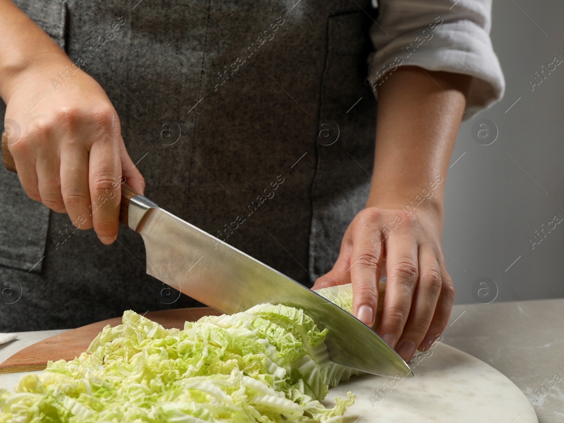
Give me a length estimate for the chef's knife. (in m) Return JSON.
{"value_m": 0.319}

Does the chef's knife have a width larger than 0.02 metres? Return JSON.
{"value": true}

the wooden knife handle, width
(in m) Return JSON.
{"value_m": 0.027}

